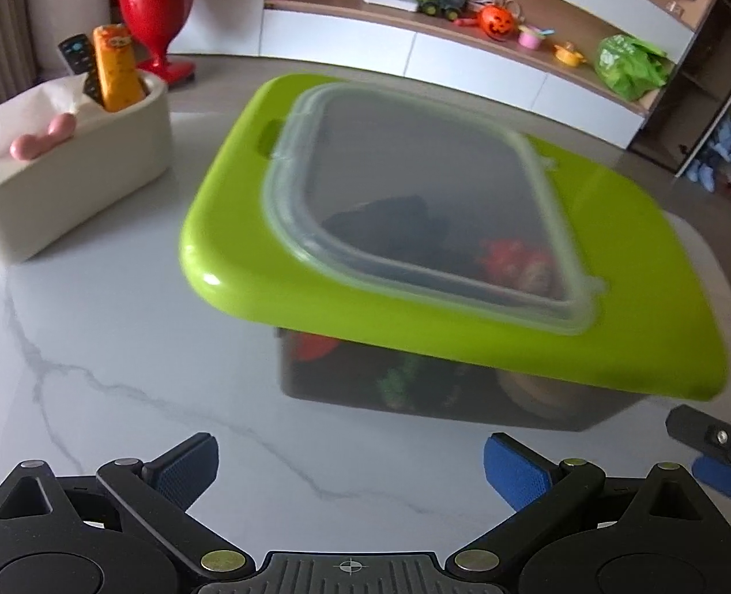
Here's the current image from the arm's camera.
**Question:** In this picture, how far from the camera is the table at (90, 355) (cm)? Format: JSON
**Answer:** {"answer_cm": 30.1}

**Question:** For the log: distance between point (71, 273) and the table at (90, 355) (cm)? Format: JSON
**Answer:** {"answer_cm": 9.7}

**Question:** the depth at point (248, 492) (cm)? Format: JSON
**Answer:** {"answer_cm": 27.1}

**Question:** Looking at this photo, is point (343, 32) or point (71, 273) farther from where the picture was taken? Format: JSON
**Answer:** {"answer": "point (343, 32)"}

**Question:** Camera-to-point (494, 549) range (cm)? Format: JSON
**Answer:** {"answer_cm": 6.3}

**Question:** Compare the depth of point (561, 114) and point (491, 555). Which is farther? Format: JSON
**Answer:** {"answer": "point (561, 114)"}

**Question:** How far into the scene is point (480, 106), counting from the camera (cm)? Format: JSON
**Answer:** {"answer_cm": 172.9}

